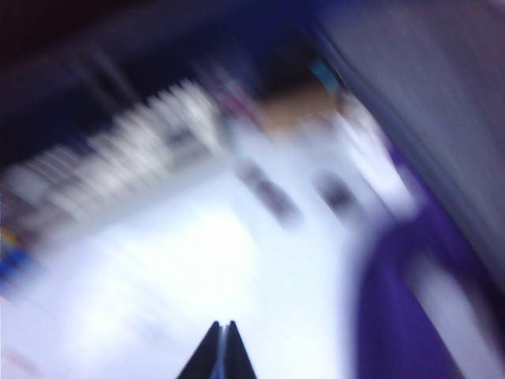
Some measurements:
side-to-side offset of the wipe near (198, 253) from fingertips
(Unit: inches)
left: 2 inches
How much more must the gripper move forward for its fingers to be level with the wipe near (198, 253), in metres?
approx. 0.22 metres
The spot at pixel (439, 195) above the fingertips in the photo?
yes
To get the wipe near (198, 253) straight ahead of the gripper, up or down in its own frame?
down
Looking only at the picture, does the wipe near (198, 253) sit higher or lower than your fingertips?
higher
